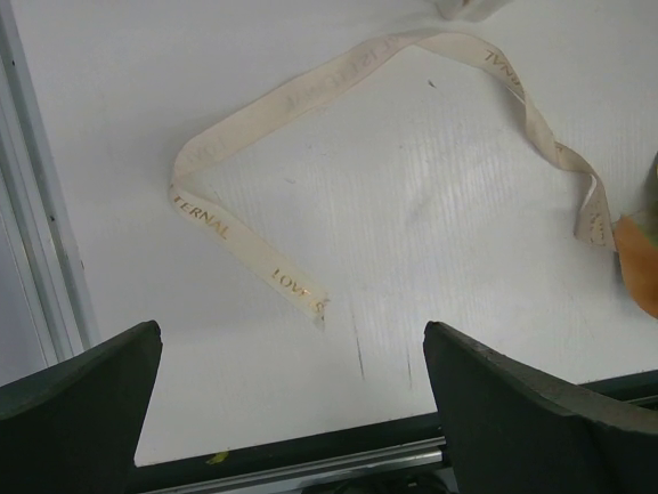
Distance from the fingertips to the cream ribbon: 0.250 m.
